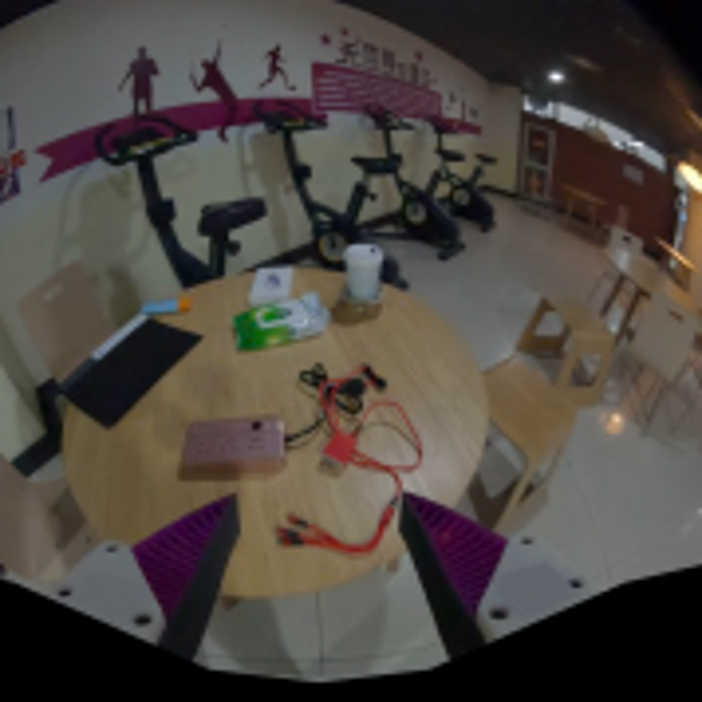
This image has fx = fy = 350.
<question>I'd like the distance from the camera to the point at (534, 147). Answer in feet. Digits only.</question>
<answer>18.0</answer>
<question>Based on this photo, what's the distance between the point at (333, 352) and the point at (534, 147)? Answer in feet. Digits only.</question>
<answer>24.8</answer>
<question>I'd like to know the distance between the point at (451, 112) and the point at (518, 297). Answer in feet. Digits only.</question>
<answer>11.5</answer>
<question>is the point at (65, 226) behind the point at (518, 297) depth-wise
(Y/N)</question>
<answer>N.</answer>
